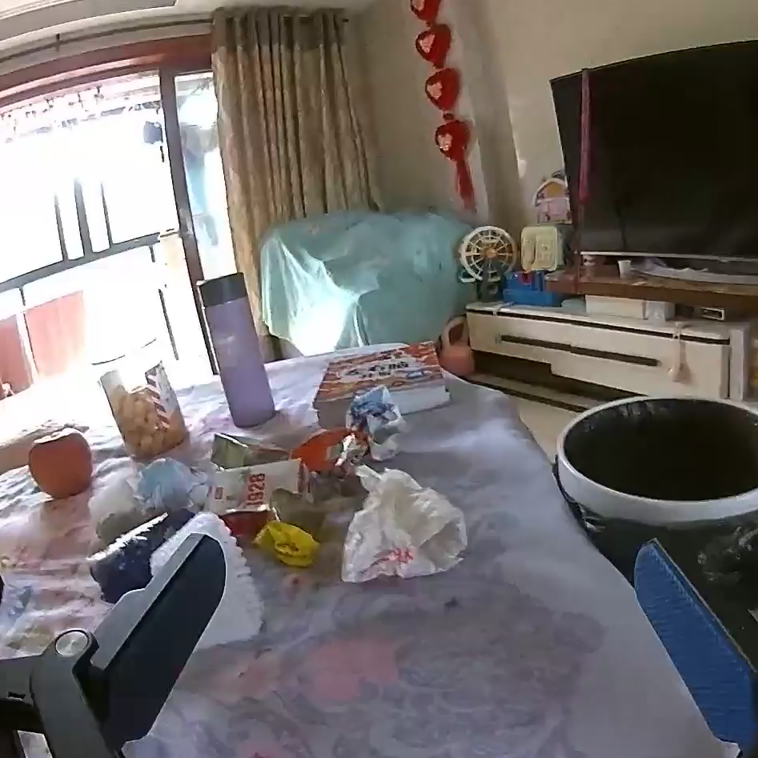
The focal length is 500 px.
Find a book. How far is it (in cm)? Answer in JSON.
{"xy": [409, 371], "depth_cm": 61.8}
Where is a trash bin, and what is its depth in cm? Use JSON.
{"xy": [703, 473], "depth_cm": 42.0}
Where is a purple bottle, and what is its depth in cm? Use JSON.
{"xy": [226, 314], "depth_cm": 56.1}
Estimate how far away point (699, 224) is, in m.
1.316
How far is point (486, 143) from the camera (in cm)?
201.7
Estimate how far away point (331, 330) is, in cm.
200.9
